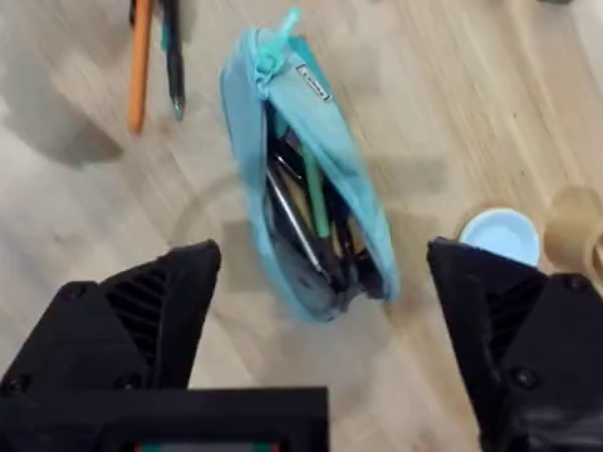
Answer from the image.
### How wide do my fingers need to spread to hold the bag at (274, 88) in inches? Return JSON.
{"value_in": 3.5}

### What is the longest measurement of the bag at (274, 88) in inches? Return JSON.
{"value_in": 8.9}

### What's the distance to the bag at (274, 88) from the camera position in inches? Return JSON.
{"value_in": 11.5}

